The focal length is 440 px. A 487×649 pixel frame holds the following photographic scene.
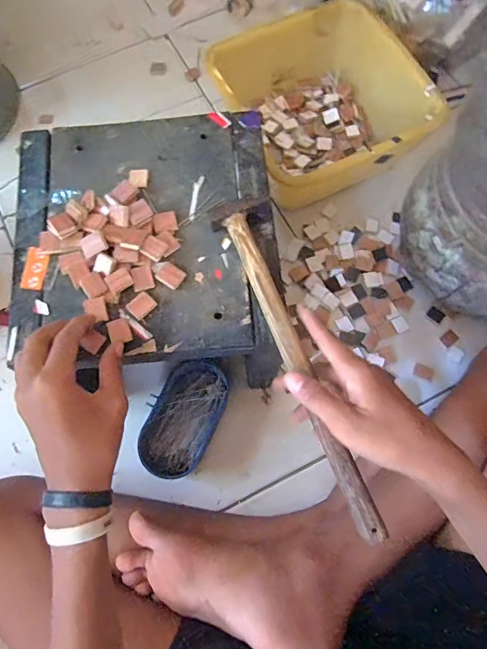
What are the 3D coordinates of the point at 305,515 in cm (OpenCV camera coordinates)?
(6.5, 20.4, 45.8)

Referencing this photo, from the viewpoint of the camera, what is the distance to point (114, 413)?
1.156 feet

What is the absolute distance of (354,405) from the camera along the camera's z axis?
1.136 feet

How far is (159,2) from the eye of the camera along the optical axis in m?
0.858

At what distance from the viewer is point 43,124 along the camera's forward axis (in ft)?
2.516

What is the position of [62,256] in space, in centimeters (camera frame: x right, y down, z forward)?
(-18.1, -6.8, 43.4)

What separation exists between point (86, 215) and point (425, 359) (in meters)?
0.474

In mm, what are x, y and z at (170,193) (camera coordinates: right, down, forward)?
(-78, -139, 468)

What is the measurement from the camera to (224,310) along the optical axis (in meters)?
0.423

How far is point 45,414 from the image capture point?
1.076 ft

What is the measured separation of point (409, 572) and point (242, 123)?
520 mm

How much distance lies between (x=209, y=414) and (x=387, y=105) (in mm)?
540

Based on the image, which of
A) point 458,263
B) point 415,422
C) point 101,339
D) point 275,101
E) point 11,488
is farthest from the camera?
point 275,101

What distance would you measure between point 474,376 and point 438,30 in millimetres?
550

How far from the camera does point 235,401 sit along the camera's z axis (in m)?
0.586

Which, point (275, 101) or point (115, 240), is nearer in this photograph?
point (115, 240)

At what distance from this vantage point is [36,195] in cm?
46.2

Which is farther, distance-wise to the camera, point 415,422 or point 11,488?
point 11,488

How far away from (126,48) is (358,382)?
30.94 inches

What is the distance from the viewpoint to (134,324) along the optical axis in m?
0.417

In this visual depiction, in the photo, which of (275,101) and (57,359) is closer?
(57,359)

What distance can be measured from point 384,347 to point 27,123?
0.705 m

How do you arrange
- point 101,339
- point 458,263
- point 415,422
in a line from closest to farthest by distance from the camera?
point 415,422
point 101,339
point 458,263
